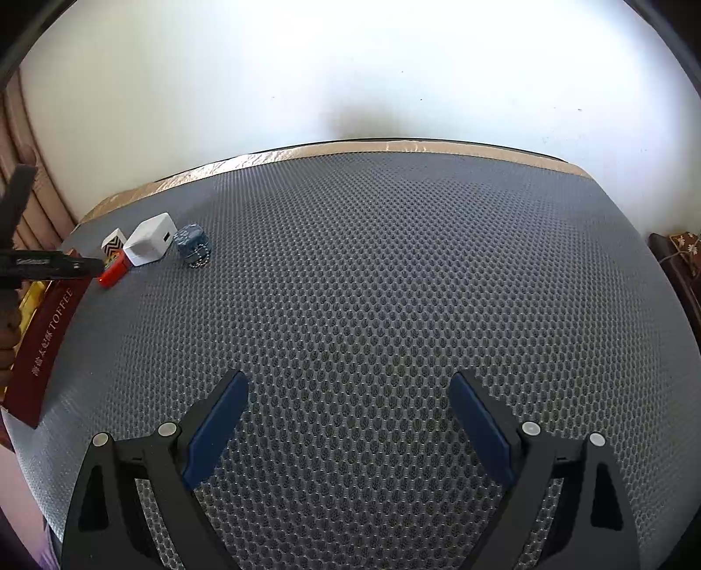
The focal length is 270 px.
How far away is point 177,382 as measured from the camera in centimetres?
14.8

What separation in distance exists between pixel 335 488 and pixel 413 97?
0.485 m

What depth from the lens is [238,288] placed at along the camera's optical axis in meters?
0.195

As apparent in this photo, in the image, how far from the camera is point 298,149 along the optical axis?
0.380m

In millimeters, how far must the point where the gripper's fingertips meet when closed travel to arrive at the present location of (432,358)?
48

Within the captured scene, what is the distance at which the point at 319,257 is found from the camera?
0.681 feet

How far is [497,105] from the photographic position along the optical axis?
0.307m

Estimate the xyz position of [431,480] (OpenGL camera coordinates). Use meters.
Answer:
(0.038, -0.085, -0.101)

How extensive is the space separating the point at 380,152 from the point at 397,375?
313 millimetres

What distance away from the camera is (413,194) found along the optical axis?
25.4cm

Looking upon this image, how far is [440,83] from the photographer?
0.996ft

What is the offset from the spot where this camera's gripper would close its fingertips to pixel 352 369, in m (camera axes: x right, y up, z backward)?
(0.000, -0.003, -0.018)

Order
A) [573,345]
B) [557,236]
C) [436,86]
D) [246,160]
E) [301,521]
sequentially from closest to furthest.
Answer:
[301,521] → [573,345] → [557,236] → [436,86] → [246,160]

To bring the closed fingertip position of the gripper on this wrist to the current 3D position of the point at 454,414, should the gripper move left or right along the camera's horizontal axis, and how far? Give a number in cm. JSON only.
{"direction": "right", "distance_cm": 5.1}

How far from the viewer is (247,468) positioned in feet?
0.372

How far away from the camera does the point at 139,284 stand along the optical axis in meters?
0.222

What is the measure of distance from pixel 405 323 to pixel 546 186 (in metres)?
0.292

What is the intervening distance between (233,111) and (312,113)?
15.5cm

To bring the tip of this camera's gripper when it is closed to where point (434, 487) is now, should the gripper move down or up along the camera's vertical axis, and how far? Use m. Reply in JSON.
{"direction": "down", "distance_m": 0.051}

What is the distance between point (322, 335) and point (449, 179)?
0.229 meters

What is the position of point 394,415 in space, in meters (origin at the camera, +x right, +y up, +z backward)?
(0.022, -0.059, -0.126)

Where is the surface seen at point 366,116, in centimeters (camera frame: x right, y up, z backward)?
(2.8, 30.4, -37.4)

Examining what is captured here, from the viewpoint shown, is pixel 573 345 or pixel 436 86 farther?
pixel 436 86

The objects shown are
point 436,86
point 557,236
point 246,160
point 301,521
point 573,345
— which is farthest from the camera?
point 246,160

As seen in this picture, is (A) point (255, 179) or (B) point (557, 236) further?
(A) point (255, 179)

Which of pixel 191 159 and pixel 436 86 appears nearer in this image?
pixel 436 86

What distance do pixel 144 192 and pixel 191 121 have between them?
195mm
